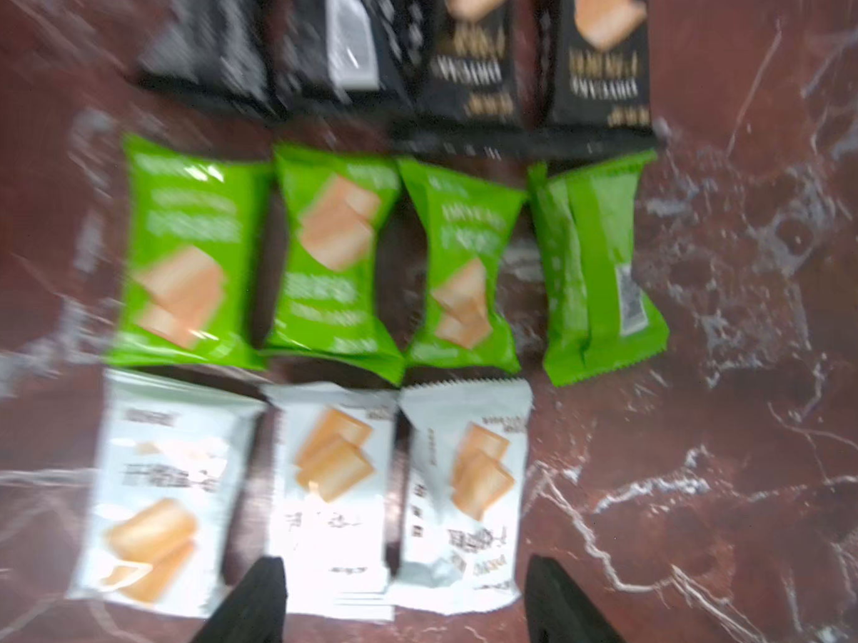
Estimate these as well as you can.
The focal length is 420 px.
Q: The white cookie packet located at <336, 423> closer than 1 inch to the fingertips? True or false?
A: false
